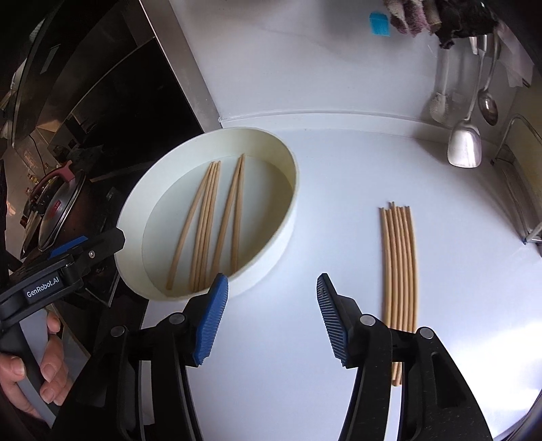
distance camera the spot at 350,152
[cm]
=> 33.8 cm
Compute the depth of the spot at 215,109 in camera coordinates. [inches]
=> 15.8 in
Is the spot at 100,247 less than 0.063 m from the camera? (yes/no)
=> No
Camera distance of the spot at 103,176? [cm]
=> 56.6 cm
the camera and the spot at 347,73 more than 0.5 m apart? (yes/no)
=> No
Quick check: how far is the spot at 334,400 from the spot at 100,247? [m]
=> 0.262 m
